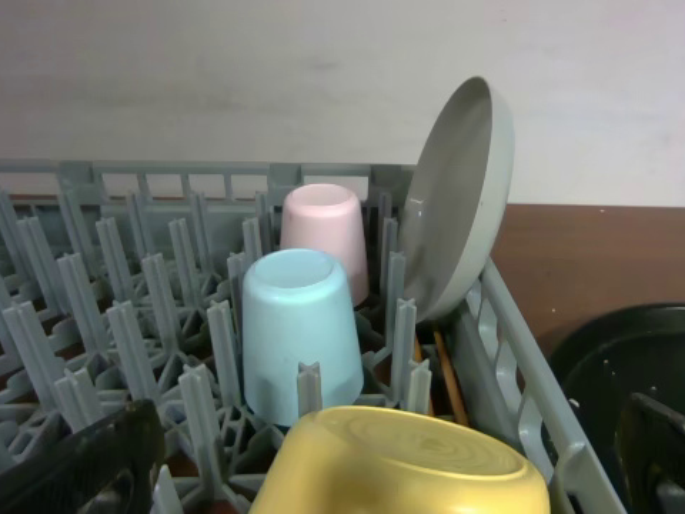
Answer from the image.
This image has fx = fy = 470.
What's the along-axis gap between the gripper tips and the blue cup? (in meters)
=> 0.129 m
Figure out whether the blue cup lies left or right of the hand.
=> left
